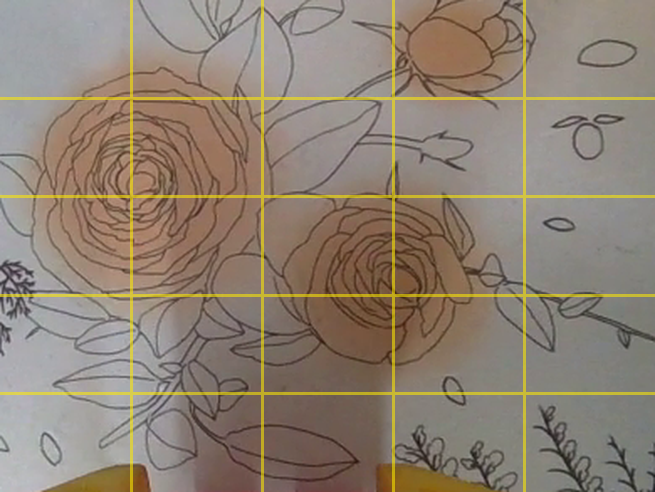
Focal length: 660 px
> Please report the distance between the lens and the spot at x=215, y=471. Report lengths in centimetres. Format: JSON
{"estimate_cm": 10.2}
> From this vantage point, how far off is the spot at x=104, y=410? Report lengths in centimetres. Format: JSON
{"estimate_cm": 10.4}
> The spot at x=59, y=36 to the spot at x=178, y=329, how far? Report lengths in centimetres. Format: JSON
{"estimate_cm": 5.5}
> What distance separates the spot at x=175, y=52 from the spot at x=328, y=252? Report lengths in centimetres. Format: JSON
{"estimate_cm": 4.2}
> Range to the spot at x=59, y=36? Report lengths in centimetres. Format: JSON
{"estimate_cm": 10.9}
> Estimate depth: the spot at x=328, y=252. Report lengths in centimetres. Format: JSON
{"estimate_cm": 10.5}
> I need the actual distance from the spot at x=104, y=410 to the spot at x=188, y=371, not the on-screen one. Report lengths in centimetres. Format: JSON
{"estimate_cm": 1.6}
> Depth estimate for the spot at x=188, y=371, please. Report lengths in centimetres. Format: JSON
{"estimate_cm": 10.4}
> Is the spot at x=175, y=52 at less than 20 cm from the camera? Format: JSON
{"estimate": true}
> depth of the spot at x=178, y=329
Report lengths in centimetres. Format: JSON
{"estimate_cm": 10.5}
